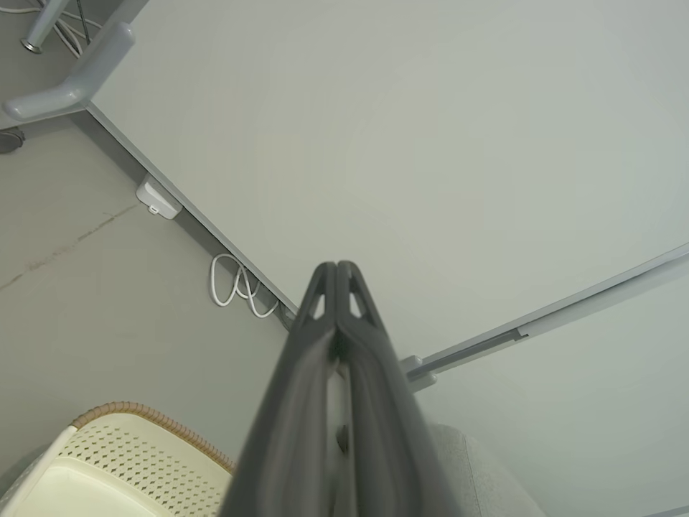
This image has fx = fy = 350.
Distance (the surface at (x=338, y=86), the basket seen at (x=123, y=466)) (centimetres) = 66.0
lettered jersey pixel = No lettered jersey visible
